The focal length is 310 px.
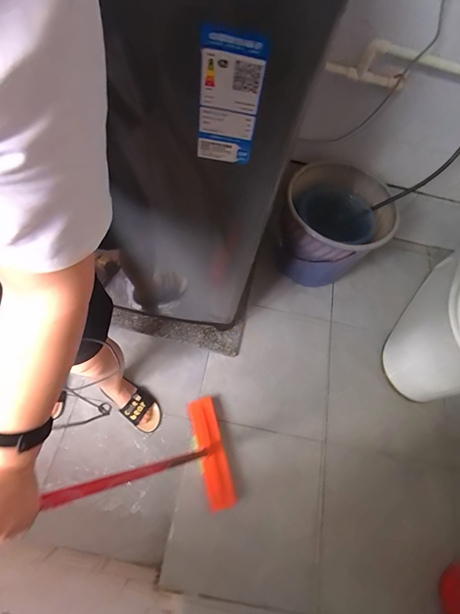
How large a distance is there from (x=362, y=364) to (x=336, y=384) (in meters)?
0.11

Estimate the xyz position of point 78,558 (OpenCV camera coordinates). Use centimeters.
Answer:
(-40.0, 66.3, 81.7)

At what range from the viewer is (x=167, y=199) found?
0.75 metres

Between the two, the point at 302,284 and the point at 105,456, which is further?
the point at 302,284

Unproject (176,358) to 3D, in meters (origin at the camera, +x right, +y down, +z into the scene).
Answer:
(-0.189, 0.180, 1.084)

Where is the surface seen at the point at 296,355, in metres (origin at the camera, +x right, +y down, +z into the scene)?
(0.218, 0.159, 1.005)

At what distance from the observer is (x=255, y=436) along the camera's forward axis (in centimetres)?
90.5

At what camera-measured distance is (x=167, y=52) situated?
0.45 meters

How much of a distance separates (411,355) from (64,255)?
3.335 feet

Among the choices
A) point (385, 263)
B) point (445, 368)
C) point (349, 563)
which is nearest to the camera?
point (349, 563)

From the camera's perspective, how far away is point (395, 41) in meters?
0.67

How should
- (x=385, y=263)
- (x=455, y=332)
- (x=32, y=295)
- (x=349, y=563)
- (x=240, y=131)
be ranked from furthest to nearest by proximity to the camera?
(x=385, y=263), (x=349, y=563), (x=455, y=332), (x=240, y=131), (x=32, y=295)

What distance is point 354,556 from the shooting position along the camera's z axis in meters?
0.78

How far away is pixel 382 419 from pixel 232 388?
0.49 meters

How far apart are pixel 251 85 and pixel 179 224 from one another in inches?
19.15

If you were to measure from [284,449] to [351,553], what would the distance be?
0.923ft

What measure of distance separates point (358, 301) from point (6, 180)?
1.13 m

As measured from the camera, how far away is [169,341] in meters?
1.09

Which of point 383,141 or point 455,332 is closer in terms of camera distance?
point 455,332

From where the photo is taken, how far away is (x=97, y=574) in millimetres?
794

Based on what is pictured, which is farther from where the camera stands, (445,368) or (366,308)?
(366,308)

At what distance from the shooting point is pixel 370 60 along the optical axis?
2.292 ft

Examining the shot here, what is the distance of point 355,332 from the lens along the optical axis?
1068 mm
